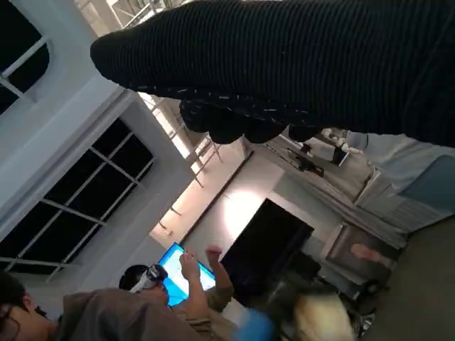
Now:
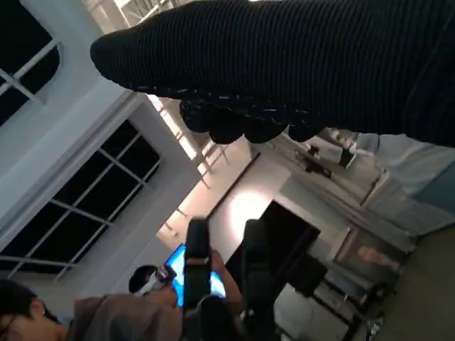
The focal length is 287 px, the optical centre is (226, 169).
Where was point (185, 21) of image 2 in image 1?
on the gripper
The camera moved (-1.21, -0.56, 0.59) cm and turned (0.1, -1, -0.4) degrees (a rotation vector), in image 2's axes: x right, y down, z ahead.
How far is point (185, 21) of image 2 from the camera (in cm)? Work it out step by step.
In image 1: it moves with the camera, so can't triangulate
Depth by eye ≈ 6.8 cm
